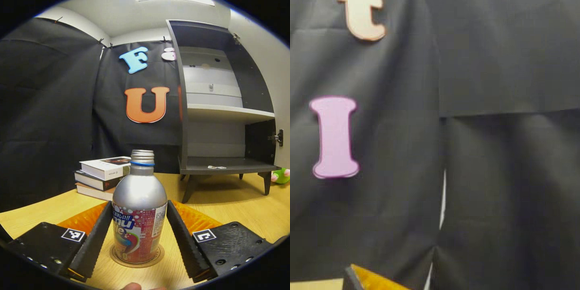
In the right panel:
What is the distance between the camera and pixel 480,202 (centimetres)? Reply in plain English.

I'd say 103.4 centimetres.

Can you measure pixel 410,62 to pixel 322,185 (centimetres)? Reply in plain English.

Straight line: 59.6 centimetres.

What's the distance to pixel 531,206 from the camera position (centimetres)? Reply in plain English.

Its depth is about 91.6 centimetres.

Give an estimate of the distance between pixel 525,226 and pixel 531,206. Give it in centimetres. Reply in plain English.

Around 7.0 centimetres.

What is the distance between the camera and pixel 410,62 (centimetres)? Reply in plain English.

About 110.3 centimetres.

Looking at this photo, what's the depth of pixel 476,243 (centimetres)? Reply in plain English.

It's roughly 102.4 centimetres from the lens.

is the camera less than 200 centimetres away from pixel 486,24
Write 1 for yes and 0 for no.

1

